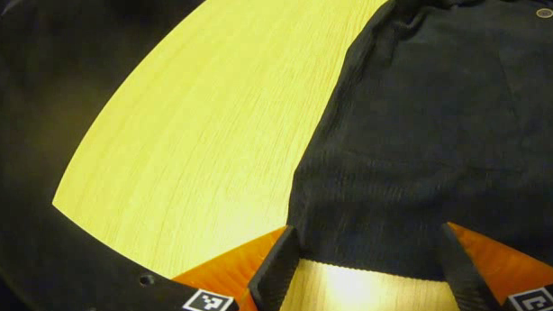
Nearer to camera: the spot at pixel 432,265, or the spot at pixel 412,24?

The spot at pixel 432,265 is closest.

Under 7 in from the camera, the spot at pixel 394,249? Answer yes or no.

yes

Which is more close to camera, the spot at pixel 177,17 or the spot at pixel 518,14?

The closer one is the spot at pixel 518,14.

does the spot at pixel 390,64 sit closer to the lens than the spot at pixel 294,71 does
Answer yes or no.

yes

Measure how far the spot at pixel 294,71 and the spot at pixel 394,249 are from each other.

Roughly 6.9 in in a straight line.

